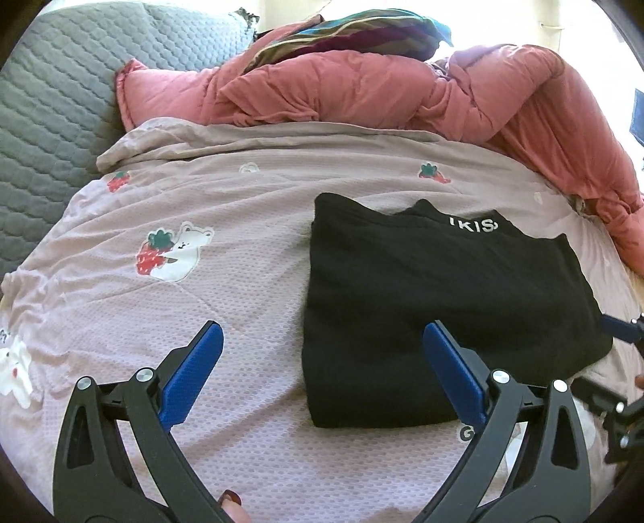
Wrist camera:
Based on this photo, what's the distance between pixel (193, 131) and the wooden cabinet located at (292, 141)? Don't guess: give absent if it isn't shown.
absent
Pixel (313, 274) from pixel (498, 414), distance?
Approx. 183 mm.
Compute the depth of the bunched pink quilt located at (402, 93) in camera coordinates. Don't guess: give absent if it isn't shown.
Approx. 403 mm.
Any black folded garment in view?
Yes.
